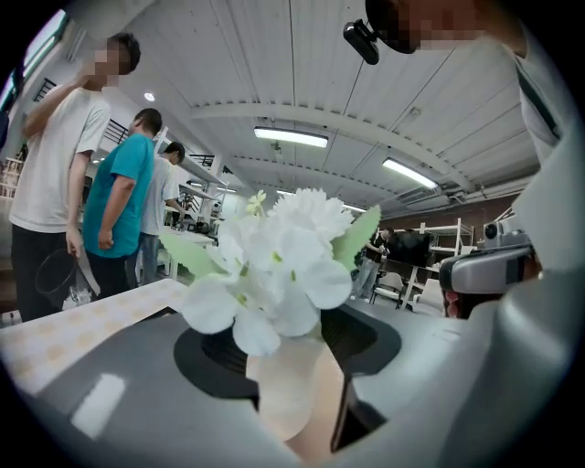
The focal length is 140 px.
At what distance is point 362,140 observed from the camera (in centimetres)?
205.5

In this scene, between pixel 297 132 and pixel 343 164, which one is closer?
pixel 297 132

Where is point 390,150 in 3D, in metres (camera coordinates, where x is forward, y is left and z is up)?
(2.010, -1.837, 1.518)

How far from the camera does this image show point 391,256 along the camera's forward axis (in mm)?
3315

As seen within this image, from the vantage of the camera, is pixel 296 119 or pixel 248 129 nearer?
pixel 296 119

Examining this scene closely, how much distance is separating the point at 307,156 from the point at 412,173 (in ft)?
7.531

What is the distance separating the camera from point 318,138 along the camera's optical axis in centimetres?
186.4

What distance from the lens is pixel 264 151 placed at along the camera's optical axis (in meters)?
3.286

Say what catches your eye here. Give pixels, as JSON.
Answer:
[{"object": "vase", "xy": [283, 388]}, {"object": "flowers", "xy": [283, 265]}]

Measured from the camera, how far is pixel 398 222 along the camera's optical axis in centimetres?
429.0

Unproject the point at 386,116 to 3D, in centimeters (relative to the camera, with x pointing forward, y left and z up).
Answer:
(138.7, -134.9, 165.1)

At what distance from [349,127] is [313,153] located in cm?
132.6

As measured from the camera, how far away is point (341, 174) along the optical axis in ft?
11.567

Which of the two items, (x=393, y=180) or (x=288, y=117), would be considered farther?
(x=393, y=180)

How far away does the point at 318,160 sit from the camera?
10.407 feet

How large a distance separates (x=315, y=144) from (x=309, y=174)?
1963mm

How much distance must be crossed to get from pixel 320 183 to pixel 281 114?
2949 mm

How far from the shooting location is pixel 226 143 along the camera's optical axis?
3.124 m
